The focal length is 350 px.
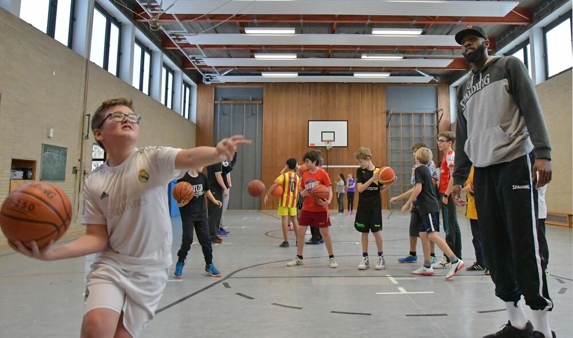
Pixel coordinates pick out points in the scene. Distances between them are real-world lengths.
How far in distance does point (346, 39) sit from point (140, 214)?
11710 mm

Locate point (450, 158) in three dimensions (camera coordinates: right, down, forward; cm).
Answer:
(207, -14, 436)

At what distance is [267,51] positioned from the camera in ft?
47.3

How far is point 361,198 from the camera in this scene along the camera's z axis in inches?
182

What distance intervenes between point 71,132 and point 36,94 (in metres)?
1.32

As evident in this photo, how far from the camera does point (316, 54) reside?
49.8 feet

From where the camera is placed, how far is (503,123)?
2.08 meters

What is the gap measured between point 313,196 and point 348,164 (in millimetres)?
12577

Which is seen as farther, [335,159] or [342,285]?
[335,159]

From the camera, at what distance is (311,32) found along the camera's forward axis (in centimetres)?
1340

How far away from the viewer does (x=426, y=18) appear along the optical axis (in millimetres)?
11383

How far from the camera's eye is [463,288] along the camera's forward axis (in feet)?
11.6

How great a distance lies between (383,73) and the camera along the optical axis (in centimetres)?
1602

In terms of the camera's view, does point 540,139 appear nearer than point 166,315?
Yes

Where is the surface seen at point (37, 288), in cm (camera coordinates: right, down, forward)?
(-253, 121, 351)

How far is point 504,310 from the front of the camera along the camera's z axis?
2.83 meters

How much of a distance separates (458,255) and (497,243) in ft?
8.78

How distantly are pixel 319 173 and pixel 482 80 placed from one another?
291cm

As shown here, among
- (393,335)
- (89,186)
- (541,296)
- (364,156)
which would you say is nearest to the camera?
(89,186)

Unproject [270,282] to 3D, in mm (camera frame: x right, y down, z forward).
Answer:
(-172, 1241, 3783)

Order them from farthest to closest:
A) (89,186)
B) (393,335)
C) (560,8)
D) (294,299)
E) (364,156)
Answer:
(560,8) > (364,156) > (294,299) > (393,335) > (89,186)

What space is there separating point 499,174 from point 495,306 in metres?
1.52

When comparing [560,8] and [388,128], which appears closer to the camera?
[560,8]
